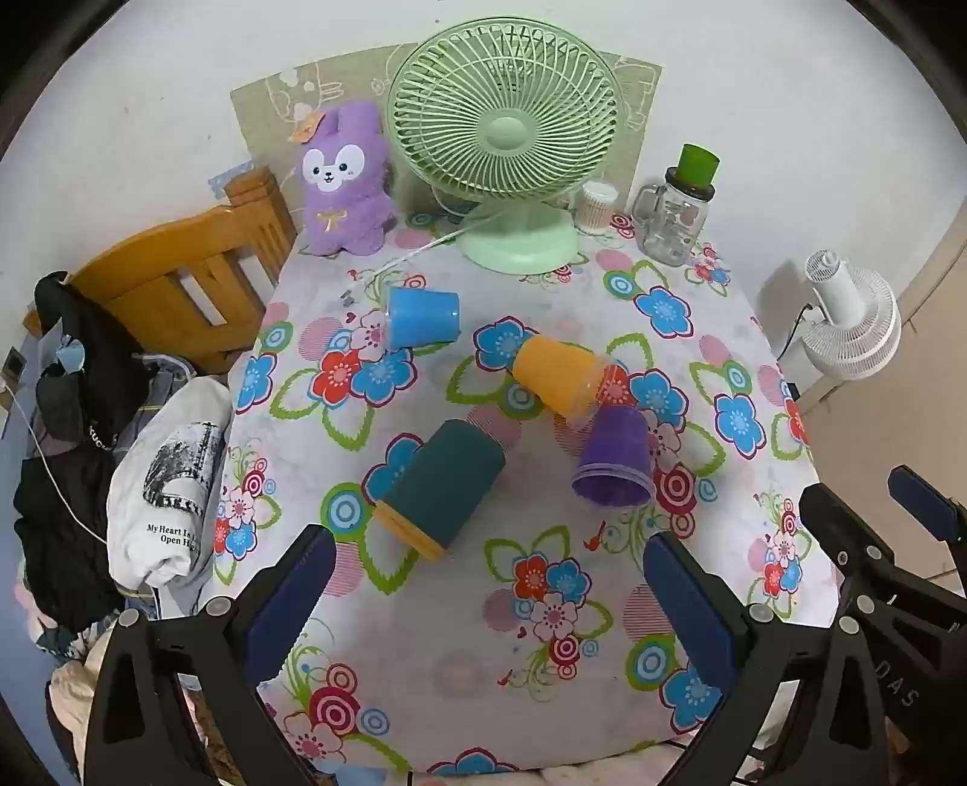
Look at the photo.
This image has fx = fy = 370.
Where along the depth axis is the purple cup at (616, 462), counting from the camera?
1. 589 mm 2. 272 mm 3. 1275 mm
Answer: 2
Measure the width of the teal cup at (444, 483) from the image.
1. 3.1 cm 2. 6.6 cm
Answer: 2
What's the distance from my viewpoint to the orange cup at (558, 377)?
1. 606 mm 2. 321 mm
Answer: 2
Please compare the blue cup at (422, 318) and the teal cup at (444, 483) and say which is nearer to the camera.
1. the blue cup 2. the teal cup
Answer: 2
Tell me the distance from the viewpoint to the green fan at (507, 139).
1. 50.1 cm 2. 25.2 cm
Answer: 2
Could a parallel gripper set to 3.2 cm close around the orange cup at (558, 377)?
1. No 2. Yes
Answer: 1
